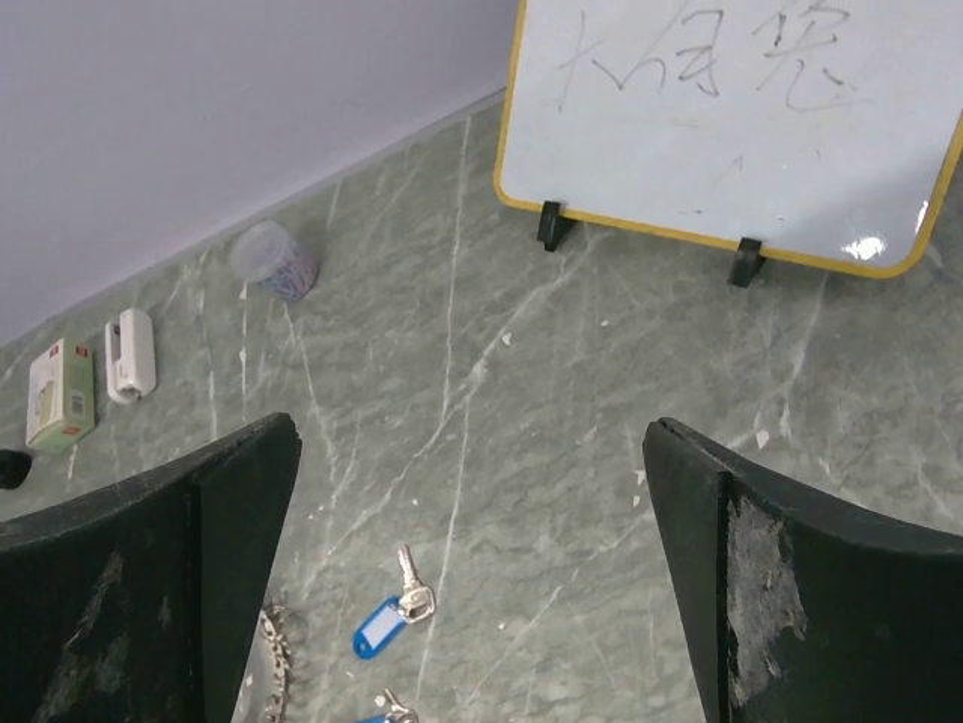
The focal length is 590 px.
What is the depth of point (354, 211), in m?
0.590
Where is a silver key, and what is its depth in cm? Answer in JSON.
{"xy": [416, 606], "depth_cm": 40.4}
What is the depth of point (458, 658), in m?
0.381
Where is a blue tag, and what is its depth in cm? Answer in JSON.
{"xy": [385, 621], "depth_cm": 40.8}
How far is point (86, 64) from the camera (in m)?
0.493
